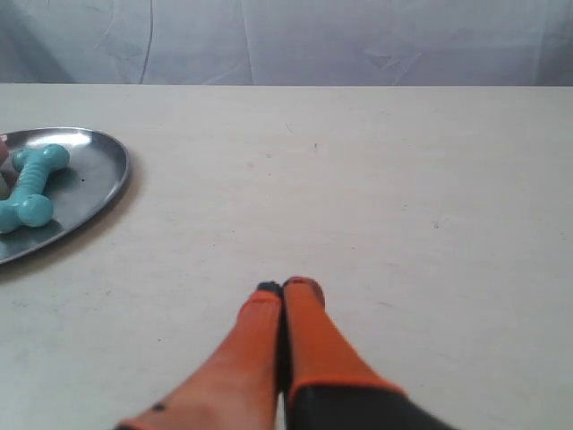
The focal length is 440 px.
(1) If I'm looking through this camera, how far away is the surface at <493, 384> (cm)? A rough figure will do.
Solution: 28
(2) If I'm looking through this camera, how far away is the plate near <104, 165> (cm)? A rough figure will do.
Solution: 52
(3) If I'm looking through this camera, how far away is the surface at <476, 48> (cm)? A rough figure will do.
Solution: 72
(4) If I'm looking through this camera, how far away is the surface at <176, 192> (cm)? A rough figure will do.
Solution: 47
(5) If I'm looking through this camera, how far away is the surface at <338, 40> (cm)? A rough figure will do.
Solution: 76
(6) If I'm looking through this camera, how far away is the surface at <406, 48> (cm)? A rough figure will do.
Solution: 74
(7) Report the point-to-point distance between the plate near <104, 165> and the surface at <493, 384>. Answer in cm. A rough figure will do.
Solution: 45
